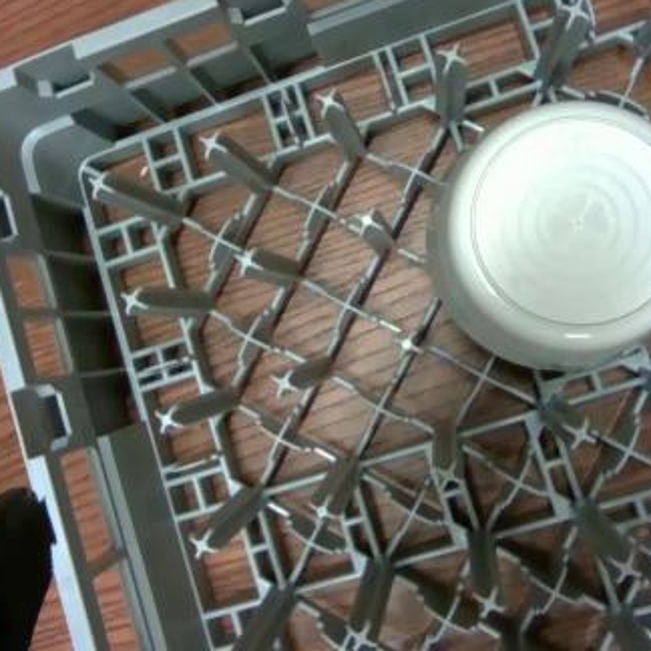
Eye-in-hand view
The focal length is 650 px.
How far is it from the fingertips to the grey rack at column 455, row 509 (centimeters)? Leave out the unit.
25.8

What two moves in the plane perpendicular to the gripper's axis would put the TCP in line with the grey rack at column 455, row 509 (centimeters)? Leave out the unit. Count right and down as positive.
5.1, 17.2

